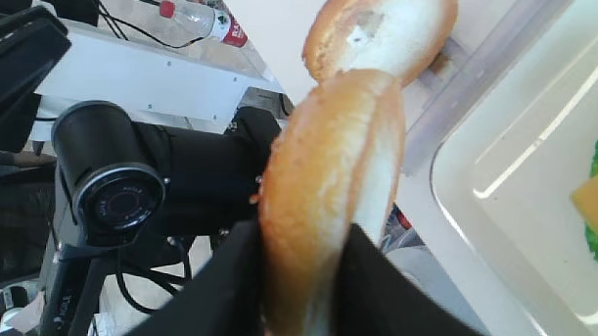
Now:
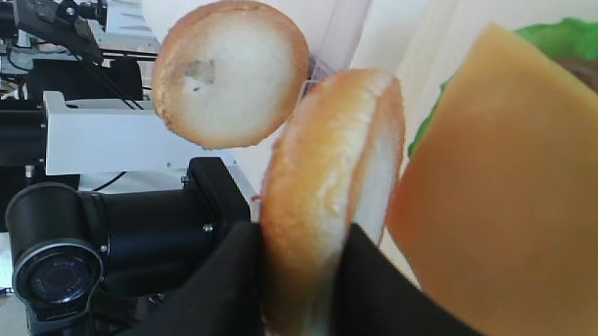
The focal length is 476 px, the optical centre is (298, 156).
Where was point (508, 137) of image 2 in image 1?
out of view
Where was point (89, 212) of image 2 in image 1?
[151, 141]
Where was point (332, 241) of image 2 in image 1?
moved
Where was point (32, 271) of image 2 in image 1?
[99, 193]
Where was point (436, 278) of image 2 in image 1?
out of view
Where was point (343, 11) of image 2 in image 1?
out of view
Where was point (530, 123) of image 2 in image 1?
out of view
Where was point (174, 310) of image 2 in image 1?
on the gripper
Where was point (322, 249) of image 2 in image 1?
moved
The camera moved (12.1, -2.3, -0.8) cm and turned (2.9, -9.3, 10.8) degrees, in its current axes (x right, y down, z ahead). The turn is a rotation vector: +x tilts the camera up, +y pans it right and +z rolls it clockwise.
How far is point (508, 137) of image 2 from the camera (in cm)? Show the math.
Same point in image 1: out of view, so can't triangulate
Depth ≈ 13.9 cm
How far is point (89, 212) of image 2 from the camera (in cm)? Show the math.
Same point in image 1: (151, 141)
Lens distortion: small
Corrected for the turn = (151, 141) rotated by (-2.9, 9.3, -10.8) degrees = (234, 185)
Parallax in x = 234 − 89 = 145 px
Pixels from centre = 234 − 298 = -64 px
Depth = (focal length × move right − pixels from centre × move ahead) / parallax = (476 × 12.1 − (-64) × (-0.8)) / 145 = (5759.6 − 51.2) / 145 = 5708.4 / 145 = 39.4 cm
